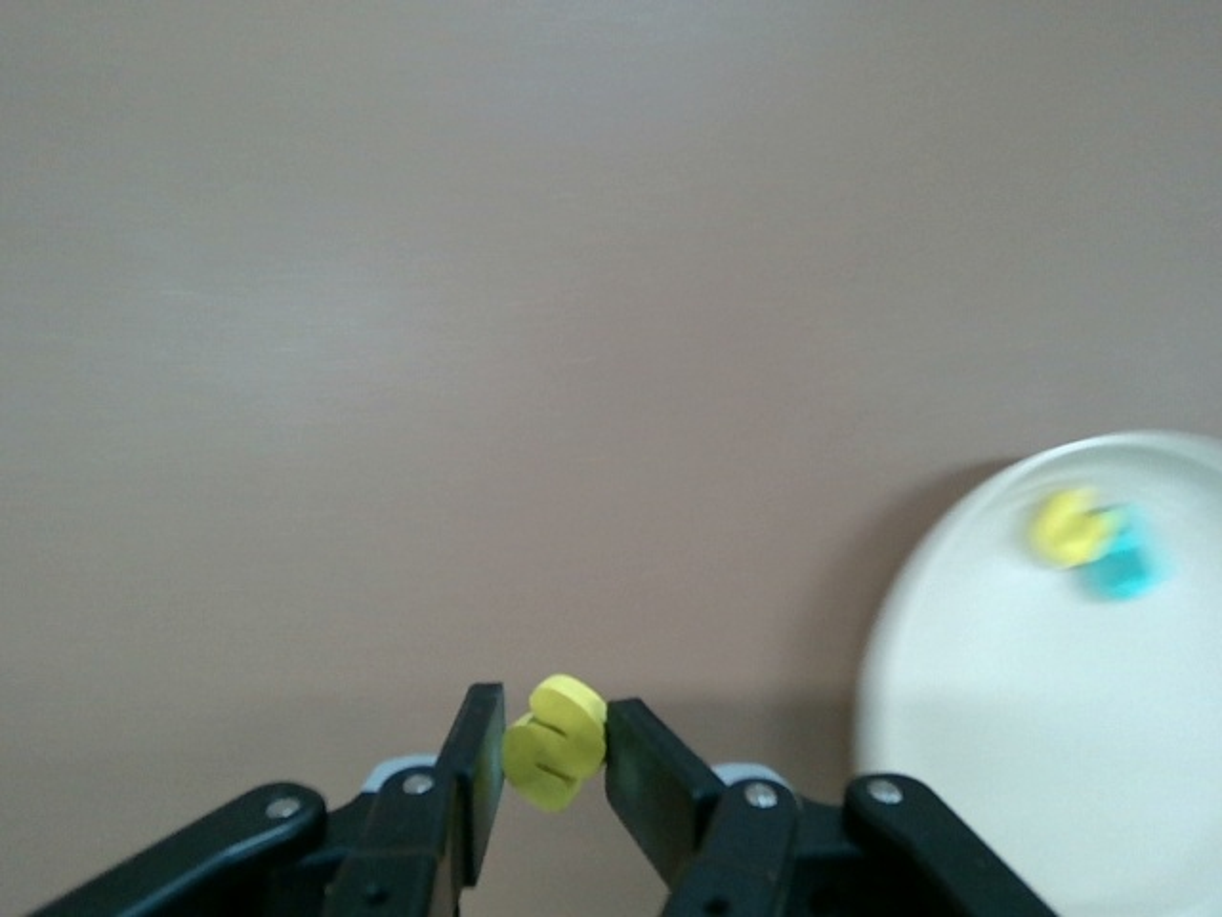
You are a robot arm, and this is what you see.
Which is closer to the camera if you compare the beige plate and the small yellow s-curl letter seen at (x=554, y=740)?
the small yellow s-curl letter
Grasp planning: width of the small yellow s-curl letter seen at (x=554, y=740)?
1.8 cm
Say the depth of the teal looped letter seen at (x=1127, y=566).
26.2 cm
